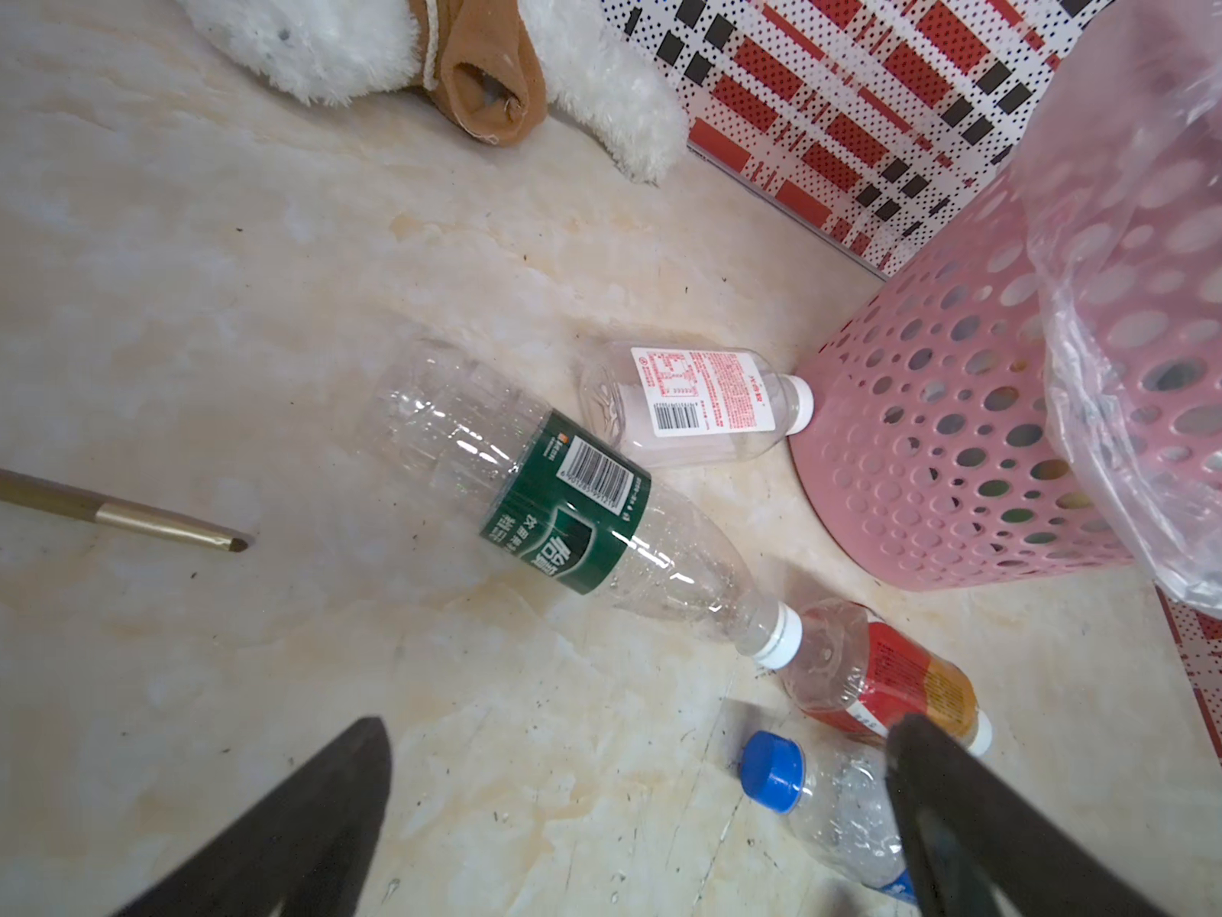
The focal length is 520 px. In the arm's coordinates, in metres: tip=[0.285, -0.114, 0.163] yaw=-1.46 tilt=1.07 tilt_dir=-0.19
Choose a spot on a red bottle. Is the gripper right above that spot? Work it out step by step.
Red bottle: pixel (888, 668)
Where the gripper would land: (459, 760)
Offset right in the image ≈ 0.199 m
Offset up in the image ≈ 0.040 m
Image right, in the arm's axes = (cos(yaw), sin(yaw)) = (cos(-1.46), sin(-1.46)) = (0.111, -0.994)
Image up, in the arm's axes = (-sin(yaw), cos(yaw)) = (0.994, 0.111)
Move = offset right * image right + offset up * image up = 0.199 * (0.111, -0.994) + 0.040 * (0.994, 0.111) = (0.062, -0.193) m
New position = tip + move = (0.285, -0.114) + (0.062, -0.193) = (0.347, -0.307) m
Length of the move = sqrt(0.062^2 + (-0.193)^2) = 0.203 m
Lined up (within 0.02 m)? 0.203 >= 0.02, so no
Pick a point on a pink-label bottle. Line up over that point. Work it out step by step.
Pink-label bottle: pixel (699, 406)
Where the gripper would land: (459, 760)
Offset right in the image ≈ 0.093 m
Offset up in the image ≈ 0.163 m
Image right, in the arm's axes = (cos(yaw), sin(yaw)) = (cos(-1.46), sin(-1.46)) = (0.111, -0.994)
Image up, in the arm's axes = (-sin(yaw), cos(yaw)) = (0.994, 0.111)
Move = offset right * image right + offset up * image up = 0.093 * (0.111, -0.994) + 0.163 * (0.994, 0.111) = (0.172, -0.074) m
New position = tip + move = (0.285, -0.114) + (0.172, -0.074) = (0.457, -0.188) m
Length of the move = sqrt(0.172^2 + (-0.074)^2) = 0.187 m
Lined up before the move (within 0.02 m)? 0.187 >= 0.02, so no
